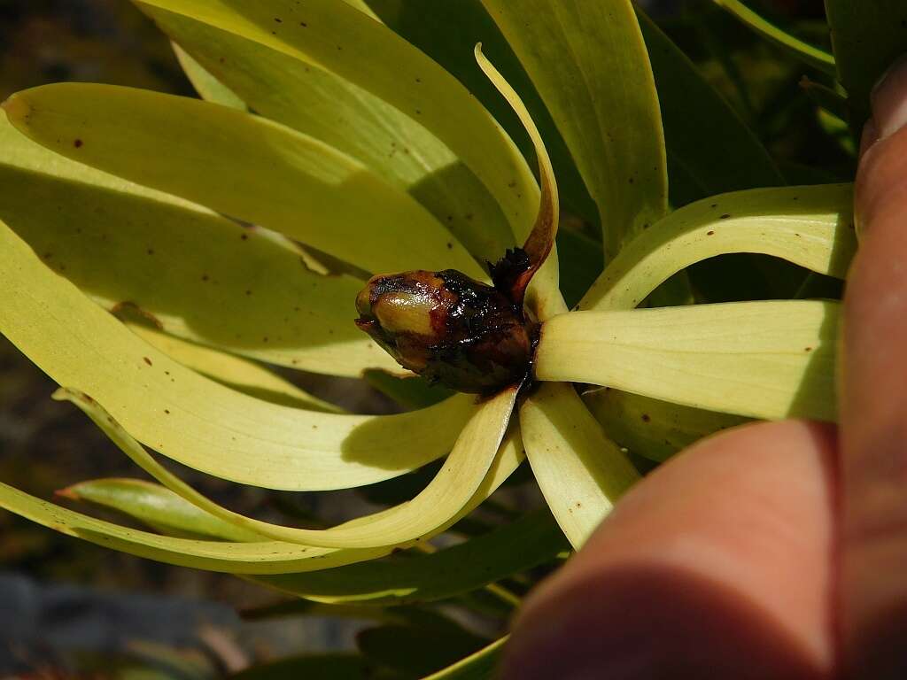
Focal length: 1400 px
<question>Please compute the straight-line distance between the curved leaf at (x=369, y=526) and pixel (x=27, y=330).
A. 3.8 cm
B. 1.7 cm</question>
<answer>A.</answer>
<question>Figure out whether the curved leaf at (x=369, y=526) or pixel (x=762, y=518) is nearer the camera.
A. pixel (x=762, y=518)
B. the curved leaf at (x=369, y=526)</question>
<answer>A.</answer>
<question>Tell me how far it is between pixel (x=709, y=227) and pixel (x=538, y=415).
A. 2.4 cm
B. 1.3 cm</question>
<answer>A.</answer>
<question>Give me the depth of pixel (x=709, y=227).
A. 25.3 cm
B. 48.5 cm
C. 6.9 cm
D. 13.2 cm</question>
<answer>D.</answer>
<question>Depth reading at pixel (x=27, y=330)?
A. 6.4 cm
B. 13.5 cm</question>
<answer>B.</answer>
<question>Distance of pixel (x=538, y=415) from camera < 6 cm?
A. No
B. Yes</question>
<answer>A.</answer>
